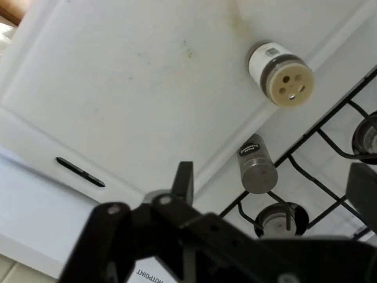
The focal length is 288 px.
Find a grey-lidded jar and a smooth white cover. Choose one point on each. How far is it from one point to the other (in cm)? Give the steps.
Grey-lidded jar: at (256, 161), depth ~ 35.2 cm
Smooth white cover: at (118, 109), depth ~ 35.7 cm
Offset across the image ~ 18.1 cm
Depth offset = 35.7 - 35.2 = 0.5 cm
Total distance = sqrt(offset across the image**2 + depth offset**2) = sqrt(18.1**2 + 0.5**2) = 18.1 cm
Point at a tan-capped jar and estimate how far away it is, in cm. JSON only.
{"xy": [282, 74], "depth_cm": 23.8}
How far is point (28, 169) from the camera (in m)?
0.419
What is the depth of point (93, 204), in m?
0.444
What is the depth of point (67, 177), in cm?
40.1
